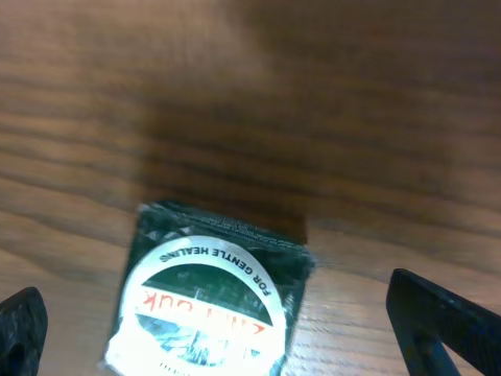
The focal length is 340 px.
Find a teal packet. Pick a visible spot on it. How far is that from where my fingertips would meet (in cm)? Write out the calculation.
Where the fingertips would meet: pixel (206, 310), depth: about 9.5 cm
Teal packet: pixel (217, 273), depth: about 11.4 cm
Ahead = object depth - fingertip depth = 11.4 - 9.5 = 1.9 cm
Right of the fingertips: about 0.4 cm
Down from the fingertips: about -0.6 cm
Distance = sqrt(ahead^2 + right^2 + down^2) = sqrt(1.9^2 + 0.4^2 + (-0.6)^2) = 2.0 cm
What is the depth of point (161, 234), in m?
0.12
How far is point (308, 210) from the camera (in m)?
0.13
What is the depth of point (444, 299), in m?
0.07
